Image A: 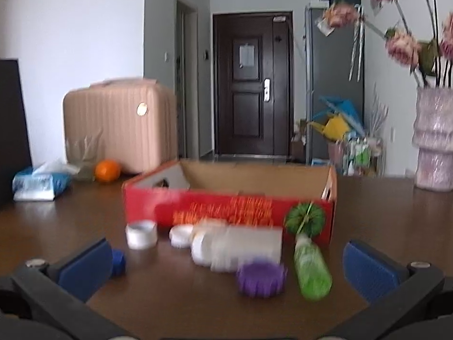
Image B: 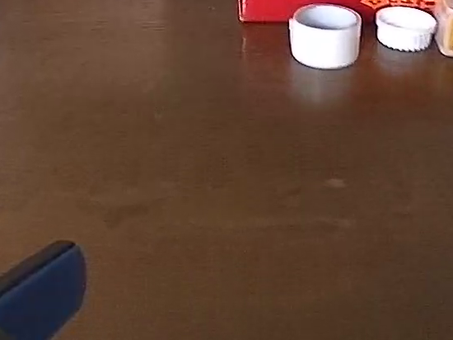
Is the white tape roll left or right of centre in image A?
left
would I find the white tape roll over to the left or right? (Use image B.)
right
